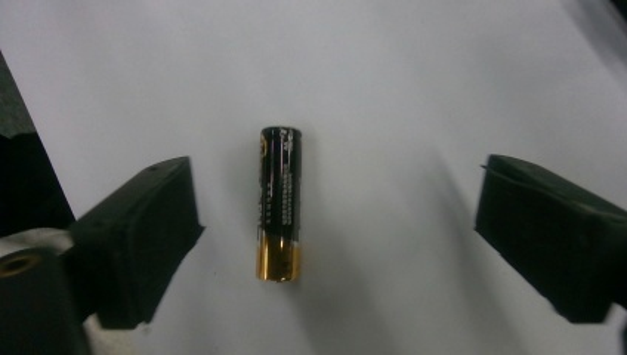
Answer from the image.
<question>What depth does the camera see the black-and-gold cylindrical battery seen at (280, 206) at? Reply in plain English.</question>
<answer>The camera sees the black-and-gold cylindrical battery seen at (280, 206) at a depth of 4.1 in.</answer>
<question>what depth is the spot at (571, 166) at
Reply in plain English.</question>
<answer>From the lens, the spot at (571, 166) is about 4.3 in away.</answer>
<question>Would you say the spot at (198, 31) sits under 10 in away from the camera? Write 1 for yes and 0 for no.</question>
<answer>1</answer>
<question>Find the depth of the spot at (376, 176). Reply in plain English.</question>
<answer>The camera is separated from the spot at (376, 176) by 4.5 in.</answer>
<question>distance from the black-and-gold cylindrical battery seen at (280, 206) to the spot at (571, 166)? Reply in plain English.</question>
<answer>The black-and-gold cylindrical battery seen at (280, 206) and the spot at (571, 166) sit about 3.9 in from each other.</answer>
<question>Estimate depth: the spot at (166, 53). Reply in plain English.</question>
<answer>The spot at (166, 53) is at a depth of 4.8 in.</answer>
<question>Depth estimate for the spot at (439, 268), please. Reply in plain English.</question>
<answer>Relative to the camera, the spot at (439, 268) sits at a depth of 4.3 in.</answer>
